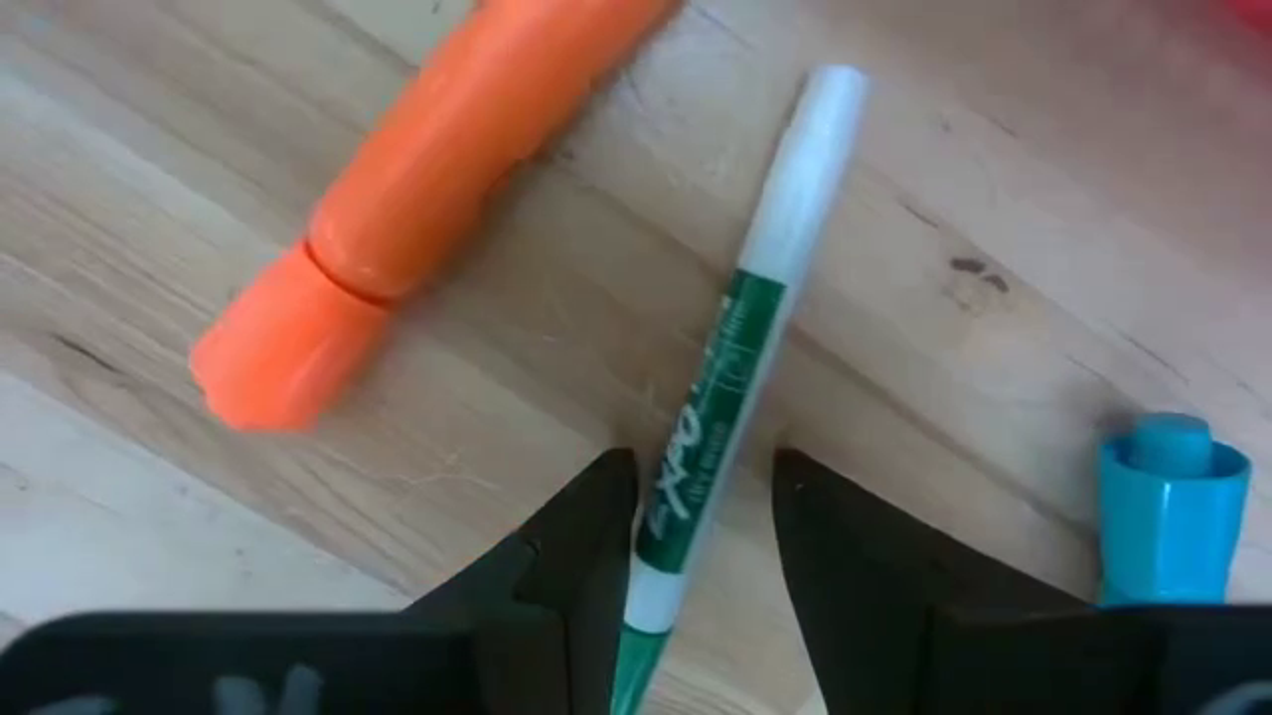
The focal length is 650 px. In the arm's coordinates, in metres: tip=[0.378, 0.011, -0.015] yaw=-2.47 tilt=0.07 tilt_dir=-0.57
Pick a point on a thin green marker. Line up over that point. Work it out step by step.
Thin green marker: at (726, 378)
Where the gripper would land: (701, 470)
Gap right in the picture ≈ 0.002 m
Gap up in the picture ≈ 0.019 m
Picture right, in the arm's axes = (cos(yaw), sin(yaw)) = (cos(-2.47), sin(-2.47)) = (-0.783, -0.622)
Picture up, in the arm's axes = (-sin(yaw), cos(yaw)) = (0.622, -0.783)
Move = gap right · picture right + gap up · picture up = 0.002 · (-0.783, -0.622) + 0.019 · (0.622, -0.783) = (0.010, -0.016) m
Target = tip + move = (0.378, 0.011) + (0.010, -0.016) = (0.388, -0.005) m
Length of the move = √(0.010² + (-0.016)²) = 0.019 m
Already lined up (within 0.02 m)? 0.019 < 0.02, so yes
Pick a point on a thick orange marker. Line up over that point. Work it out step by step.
Thick orange marker: at (416, 199)
Where the gripper would land: (701, 470)
Gap right in the picture ≈ -0.039 m
Gap up in the picture ≈ 0.045 m
Picture right, in the arm's axes = (cos(yaw), sin(yaw)) = (cos(-2.47), sin(-2.47)) = (-0.783, -0.622)
Picture up, in the arm's axes = (-sin(yaw), cos(yaw)) = (0.622, -0.783)
Move = gap right · picture right + gap up · picture up = -0.039 · (-0.783, -0.622) + 0.045 · (0.622, -0.783) = (0.059, -0.011) m
Target = tip + move = (0.378, 0.011) + (0.059, -0.011) = (0.437, 0.000) m
Length of the move = √(0.059² + (-0.011)²) = 0.060 m
Already lined up (within 0.02 m)? 0.060 ≥ 0.02, so no
